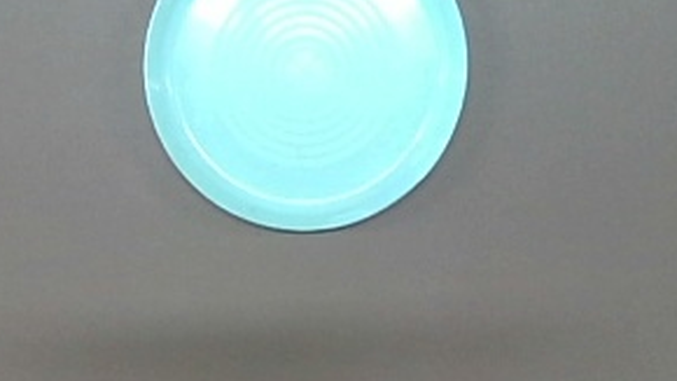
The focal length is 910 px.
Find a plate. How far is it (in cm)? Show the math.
Position in the image: (304, 38)
Opposite edges: (145, 65), (465, 65)
Apparent size = 465 − 145 = 320 px
Real size ≈ 18.5 cm
Depth = focal length × real size ÷ apparent size = 910 × 18.5 ÷ 320 = 52.6 cm
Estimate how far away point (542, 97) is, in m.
0.526
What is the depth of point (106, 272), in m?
0.559
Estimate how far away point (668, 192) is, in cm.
53.0
